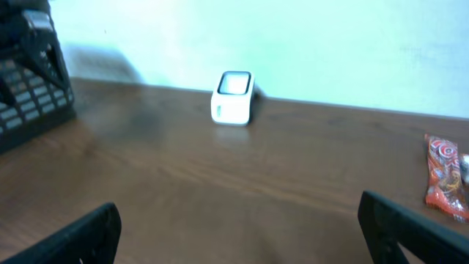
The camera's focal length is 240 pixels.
Query: 8 centimetres forward along the gripper axis — would that still leave it short of the snack bar wrapper at [445, 197]? Answer in JSON.
Result: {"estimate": true}
Query: On which side, left or right, of the fingers is the snack bar wrapper at [445, 197]? Answer in JSON.
Result: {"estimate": "right"}
